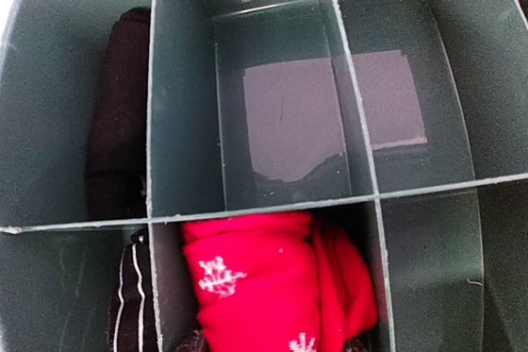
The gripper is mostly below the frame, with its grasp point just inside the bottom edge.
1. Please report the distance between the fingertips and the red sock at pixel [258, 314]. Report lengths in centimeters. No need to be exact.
around 2 cm
